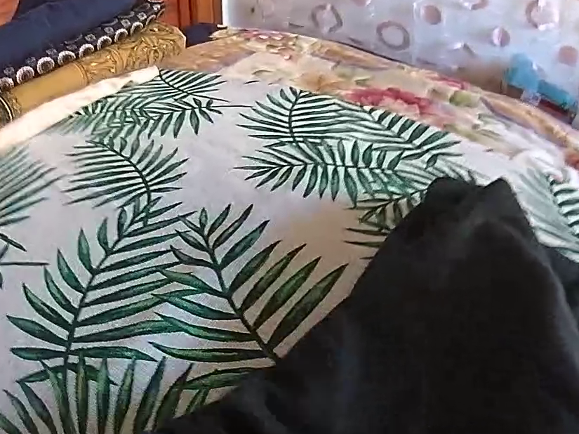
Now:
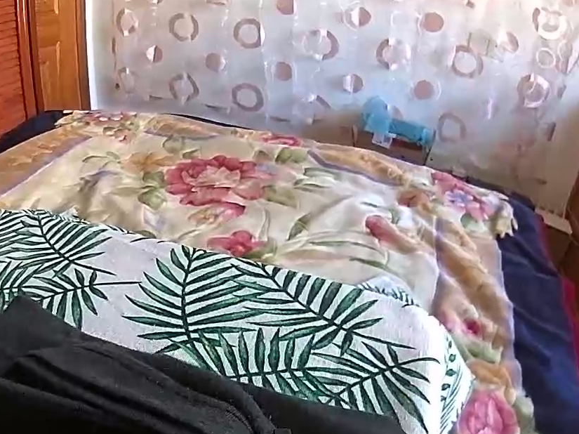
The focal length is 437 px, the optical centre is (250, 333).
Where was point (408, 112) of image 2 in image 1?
[552, 74]
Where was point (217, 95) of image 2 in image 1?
[362, 29]
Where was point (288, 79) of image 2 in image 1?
[437, 24]
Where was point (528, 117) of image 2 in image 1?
out of view
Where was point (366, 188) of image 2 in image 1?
[537, 144]
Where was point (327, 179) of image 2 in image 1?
[500, 128]
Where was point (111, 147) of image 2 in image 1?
[279, 64]
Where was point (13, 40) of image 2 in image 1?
out of view
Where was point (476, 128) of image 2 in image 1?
out of view
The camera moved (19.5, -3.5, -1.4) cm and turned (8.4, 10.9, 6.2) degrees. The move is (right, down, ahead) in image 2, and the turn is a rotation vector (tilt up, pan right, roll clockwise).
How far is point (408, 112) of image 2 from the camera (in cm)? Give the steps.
In image 1: (552, 74)
Lens distortion: too large to triangulate
Depth ≈ 158.4 cm
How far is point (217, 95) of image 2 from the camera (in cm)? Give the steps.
In image 1: (362, 29)
Lens distortion: too large to triangulate
Depth ≈ 180.2 cm
